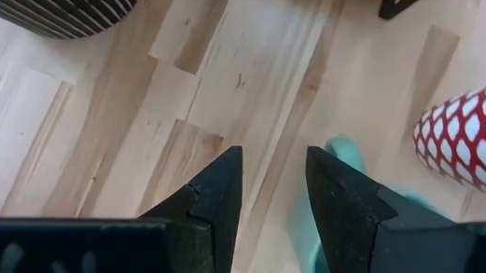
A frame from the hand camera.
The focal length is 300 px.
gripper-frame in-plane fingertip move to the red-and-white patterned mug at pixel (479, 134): Right by 13.2 cm, down by 2.4 cm
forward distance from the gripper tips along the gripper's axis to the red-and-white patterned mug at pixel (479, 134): 7.3 cm
